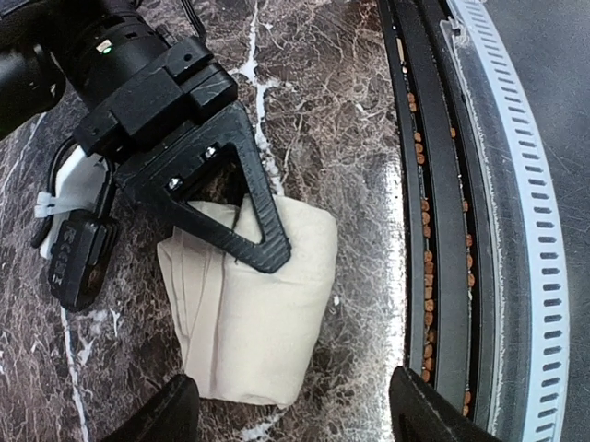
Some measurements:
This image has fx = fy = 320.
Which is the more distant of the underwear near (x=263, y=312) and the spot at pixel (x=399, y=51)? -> spot at pixel (x=399, y=51)
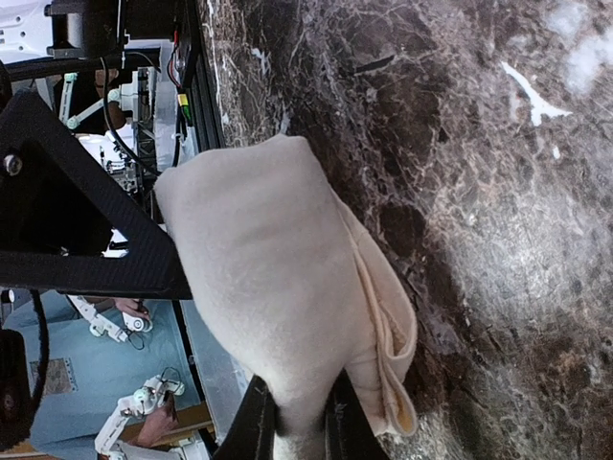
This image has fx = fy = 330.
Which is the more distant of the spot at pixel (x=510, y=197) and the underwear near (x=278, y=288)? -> underwear near (x=278, y=288)
